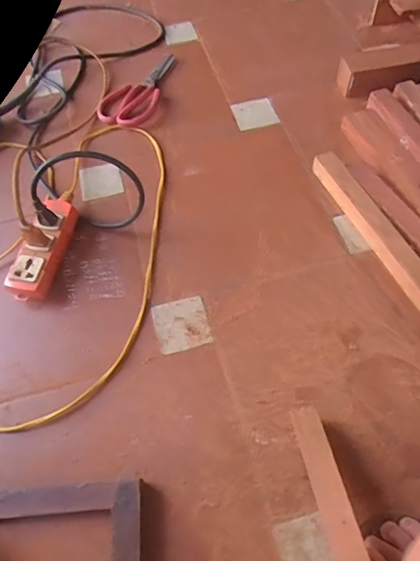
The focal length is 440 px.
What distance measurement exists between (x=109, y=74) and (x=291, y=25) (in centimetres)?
40.0

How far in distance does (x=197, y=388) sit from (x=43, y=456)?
20.3cm

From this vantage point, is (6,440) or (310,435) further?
(6,440)

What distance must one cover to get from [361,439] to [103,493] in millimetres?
314

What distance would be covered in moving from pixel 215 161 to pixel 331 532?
57.8 cm

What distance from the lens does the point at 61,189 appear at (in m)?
0.77

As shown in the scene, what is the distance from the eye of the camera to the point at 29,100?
89.4 cm

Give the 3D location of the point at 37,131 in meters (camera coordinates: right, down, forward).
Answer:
(-0.326, -0.282, 0.841)

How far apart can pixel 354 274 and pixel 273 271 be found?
4.71 inches

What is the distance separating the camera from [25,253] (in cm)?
66.2

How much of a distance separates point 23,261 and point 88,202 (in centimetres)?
16.2

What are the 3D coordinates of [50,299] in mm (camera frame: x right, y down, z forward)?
(-236, 28, 657)

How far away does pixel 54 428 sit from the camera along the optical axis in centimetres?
55.7

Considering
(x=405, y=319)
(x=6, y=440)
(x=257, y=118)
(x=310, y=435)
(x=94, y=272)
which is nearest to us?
(x=310, y=435)

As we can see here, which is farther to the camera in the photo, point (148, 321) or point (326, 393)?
point (148, 321)

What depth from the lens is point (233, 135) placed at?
81.8 centimetres

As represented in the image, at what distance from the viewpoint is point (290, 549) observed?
1.599 ft

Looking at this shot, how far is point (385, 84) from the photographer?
820 mm

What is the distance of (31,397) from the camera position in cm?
58.6

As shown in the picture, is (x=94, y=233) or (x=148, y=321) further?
(x=94, y=233)

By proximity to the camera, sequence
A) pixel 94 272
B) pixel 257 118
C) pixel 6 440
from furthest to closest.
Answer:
pixel 257 118, pixel 94 272, pixel 6 440

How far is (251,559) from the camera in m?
0.48

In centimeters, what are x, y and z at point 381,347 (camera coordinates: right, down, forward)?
(23.0, 9.0, 59.6)
